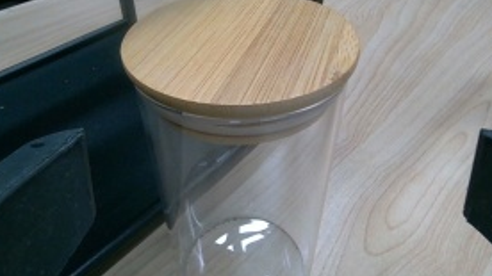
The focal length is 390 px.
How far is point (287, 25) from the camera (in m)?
0.12
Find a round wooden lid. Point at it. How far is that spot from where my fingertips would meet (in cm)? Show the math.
Where the fingertips would meet: at (274, 143), depth ≈ 11.2 cm
Round wooden lid: at (234, 54), depth ≈ 10.5 cm
Ahead = object depth - fingertip depth = 10.5 - 11.2 = -0.7 cm
Right of the fingertips ≈ -1.1 cm
Down from the fingertips ≈ -2.5 cm
Distance = √(ahead² + right² + down²) = √((-0.7)² + (-1.1)² + (-2.5)²) = 2.8 cm
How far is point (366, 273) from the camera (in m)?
0.19
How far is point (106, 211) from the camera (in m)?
0.21
